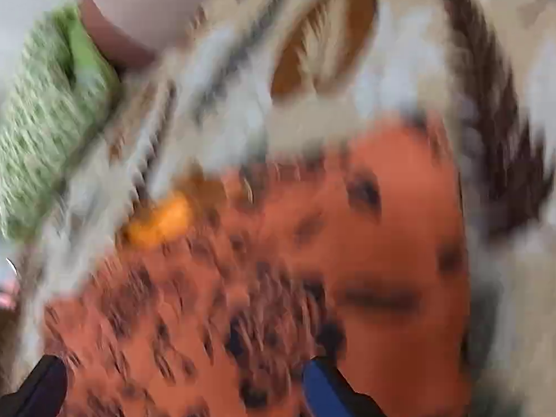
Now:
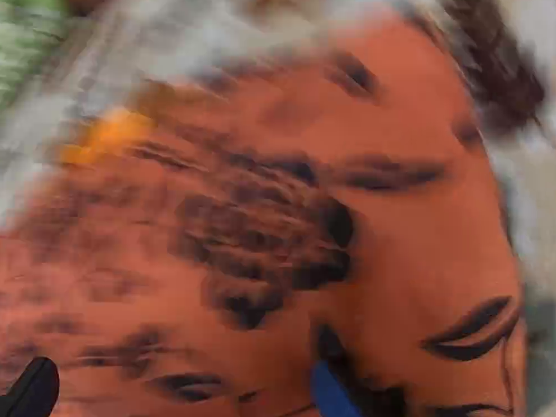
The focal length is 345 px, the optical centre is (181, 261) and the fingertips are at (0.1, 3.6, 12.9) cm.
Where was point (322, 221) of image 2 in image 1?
[319, 329]
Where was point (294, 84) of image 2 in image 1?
[318, 192]
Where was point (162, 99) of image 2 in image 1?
[214, 191]
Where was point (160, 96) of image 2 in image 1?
[208, 187]
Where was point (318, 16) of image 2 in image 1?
[343, 105]
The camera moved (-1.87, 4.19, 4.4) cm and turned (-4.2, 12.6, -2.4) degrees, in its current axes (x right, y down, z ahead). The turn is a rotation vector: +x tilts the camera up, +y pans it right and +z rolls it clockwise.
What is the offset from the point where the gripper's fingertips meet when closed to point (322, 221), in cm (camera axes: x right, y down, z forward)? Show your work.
Same point in image 1: (319, 329)
Lens distortion: too large to triangulate
Depth by eye ~ 13.5 cm
Right of the camera ~ 5.9 cm
Down from the camera ~ -1.7 cm
Offset = (right, down, depth) - fingertips = (5.9, -1.7, 13.5) - (0.1, 3.6, 12.9) = (5.8, -5.3, 0.6) cm
Between the fingers? no
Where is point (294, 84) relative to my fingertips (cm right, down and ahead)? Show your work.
Same point in image 1: (318, 192)
Lens distortion: too large to triangulate
Depth by eye ~ 16.3 cm
Right of the camera ~ 6.2 cm
Down from the camera ~ -9.7 cm
Offset = (right, down, depth) - fingertips = (6.2, -9.7, 16.3) - (0.1, 3.6, 12.9) = (6.1, -13.3, 3.4) cm
Between the fingers? no
